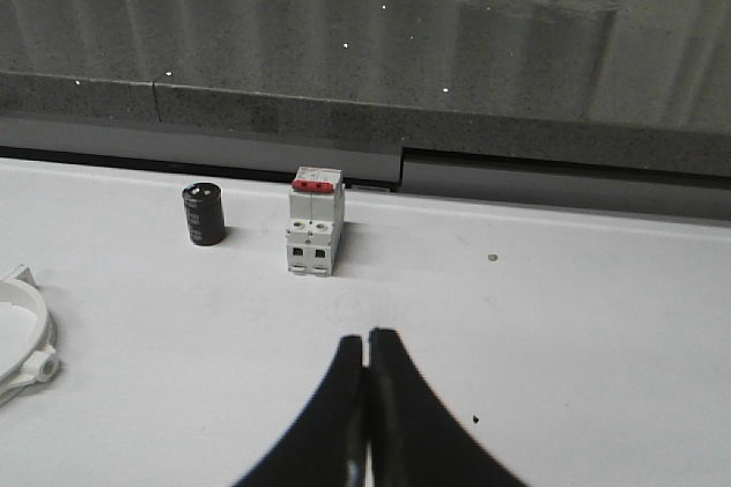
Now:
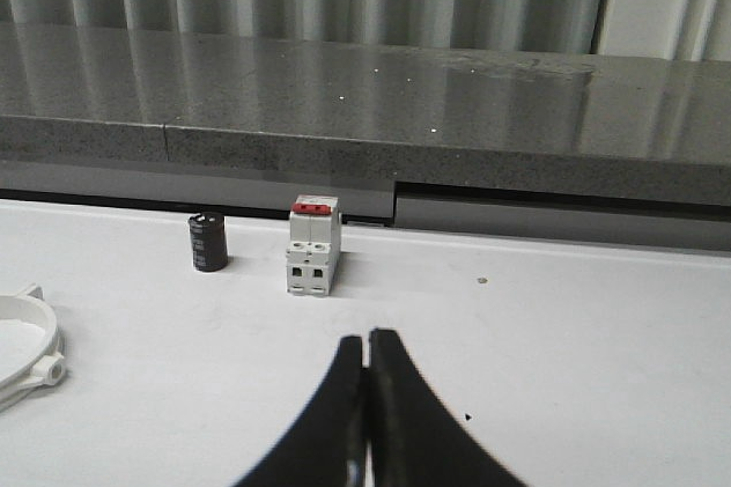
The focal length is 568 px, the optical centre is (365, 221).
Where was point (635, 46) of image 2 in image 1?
out of view
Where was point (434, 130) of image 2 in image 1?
[446, 89]
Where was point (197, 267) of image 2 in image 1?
[193, 241]
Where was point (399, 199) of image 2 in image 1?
[406, 163]
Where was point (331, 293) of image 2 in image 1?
[334, 272]
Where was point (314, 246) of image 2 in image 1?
[315, 226]
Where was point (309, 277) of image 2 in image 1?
[310, 256]
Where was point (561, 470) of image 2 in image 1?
[570, 481]
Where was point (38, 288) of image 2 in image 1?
[27, 269]
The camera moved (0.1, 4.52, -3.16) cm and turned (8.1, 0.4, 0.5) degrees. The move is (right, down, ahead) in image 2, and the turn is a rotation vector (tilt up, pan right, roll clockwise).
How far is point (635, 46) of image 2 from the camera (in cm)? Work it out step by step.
Match in image 1: out of view, so can't triangulate
Depth by eye: about 102.7 cm
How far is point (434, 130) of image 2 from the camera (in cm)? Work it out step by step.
Match in image 1: (446, 89)
Lens distortion: small
Without the rotation = (446, 89) rotated by (-8.1, -0.4, -0.5) degrees = (439, 171)
Parallax in y = 171 - 130 = 41 px
Pixels from centre = 171 - 221 = -50 px
Depth = (focal length * move down - pixels from centre * move ahead) / parallax = (568 * 4.52 - (-50) * (-3.16)) / 41 = (2567.36 - 158) / 41 = 2409.36 / 41 = 58.8 cm
